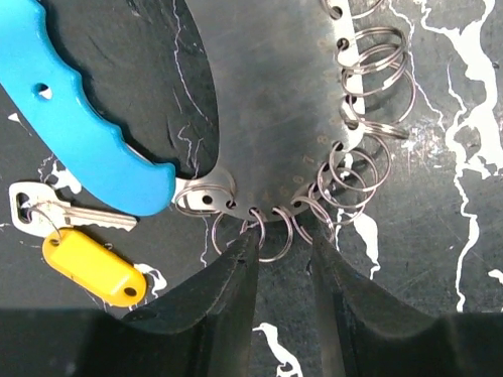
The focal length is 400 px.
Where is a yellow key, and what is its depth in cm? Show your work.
Location: (73, 254)
Edge pixels: (47, 237), (141, 298)
Span in pixels = √((141 − 47)² + (298 − 237)²) = 112 px
True span ≈ 4.9 cm
Depth = focal length × true span ÷ span in pixels = 400 × 4.9 ÷ 112 = 17.5 cm
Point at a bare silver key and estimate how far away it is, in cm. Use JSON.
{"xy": [30, 197], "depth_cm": 16.4}
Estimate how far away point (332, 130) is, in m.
0.145
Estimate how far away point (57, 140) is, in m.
0.147
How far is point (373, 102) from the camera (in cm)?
14.4
